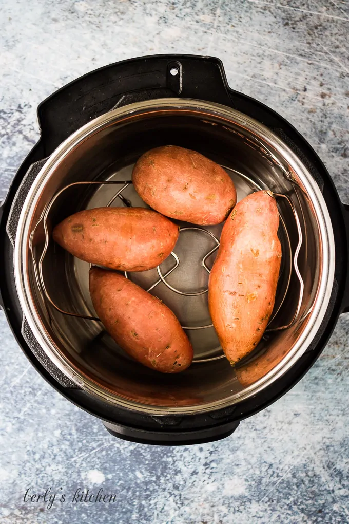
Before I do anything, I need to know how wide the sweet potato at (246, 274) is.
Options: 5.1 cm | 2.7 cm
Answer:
5.1 cm
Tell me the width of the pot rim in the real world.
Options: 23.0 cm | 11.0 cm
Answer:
23.0 cm
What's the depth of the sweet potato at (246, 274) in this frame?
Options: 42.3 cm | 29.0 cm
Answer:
42.3 cm
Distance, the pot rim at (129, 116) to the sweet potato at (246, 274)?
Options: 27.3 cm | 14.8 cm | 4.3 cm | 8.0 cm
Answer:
14.8 cm
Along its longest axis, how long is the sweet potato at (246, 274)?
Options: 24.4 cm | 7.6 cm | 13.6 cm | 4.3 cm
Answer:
13.6 cm
